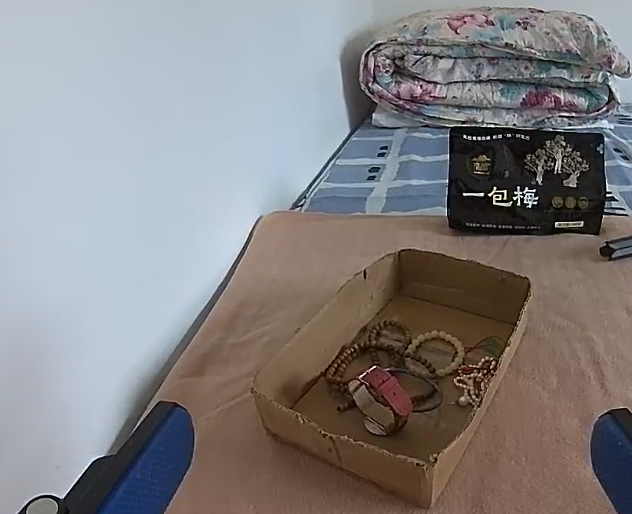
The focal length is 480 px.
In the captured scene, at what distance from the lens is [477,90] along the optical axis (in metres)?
1.189

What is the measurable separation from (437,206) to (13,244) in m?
0.643

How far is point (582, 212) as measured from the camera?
622 mm

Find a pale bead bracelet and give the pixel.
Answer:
[435,351]

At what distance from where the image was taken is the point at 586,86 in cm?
111.1

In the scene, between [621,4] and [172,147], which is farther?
[621,4]

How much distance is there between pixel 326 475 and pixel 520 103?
1.132 m

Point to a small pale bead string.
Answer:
(477, 381)

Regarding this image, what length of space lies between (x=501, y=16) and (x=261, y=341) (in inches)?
42.19

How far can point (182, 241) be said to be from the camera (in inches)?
22.52

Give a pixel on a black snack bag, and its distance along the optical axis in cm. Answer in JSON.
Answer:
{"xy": [525, 181], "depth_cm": 63.7}

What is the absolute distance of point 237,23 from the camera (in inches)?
26.39

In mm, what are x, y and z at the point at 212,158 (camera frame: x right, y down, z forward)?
(-141, -131, 635)

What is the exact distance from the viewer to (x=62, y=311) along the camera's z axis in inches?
15.15

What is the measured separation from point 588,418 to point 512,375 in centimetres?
8.9

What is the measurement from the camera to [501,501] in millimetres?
313

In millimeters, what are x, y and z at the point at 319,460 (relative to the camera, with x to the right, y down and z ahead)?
(-1, 167, 376)

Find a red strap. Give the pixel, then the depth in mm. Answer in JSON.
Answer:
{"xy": [384, 393], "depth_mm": 360}

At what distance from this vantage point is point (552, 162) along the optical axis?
2.047 ft

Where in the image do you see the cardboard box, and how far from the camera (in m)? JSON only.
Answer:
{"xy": [355, 452], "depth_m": 0.326}

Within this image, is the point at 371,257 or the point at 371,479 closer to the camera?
the point at 371,479

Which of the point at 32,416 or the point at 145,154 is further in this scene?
the point at 145,154
